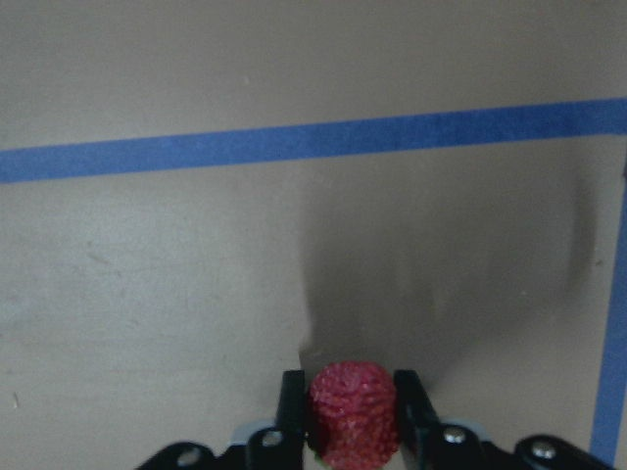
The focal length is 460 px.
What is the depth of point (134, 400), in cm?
16.7
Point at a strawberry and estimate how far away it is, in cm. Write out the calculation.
Pixel: (354, 435)
Opposite edges: (310, 415), (395, 415)
Apparent size = 395 - 310 = 85 px
Real size ≈ 2.5 cm
Distance from the camera = focal length * real size / apparent size = 460 * 2.5 / 85 = 13.5 cm
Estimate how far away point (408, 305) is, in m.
0.152
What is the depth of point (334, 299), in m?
0.152
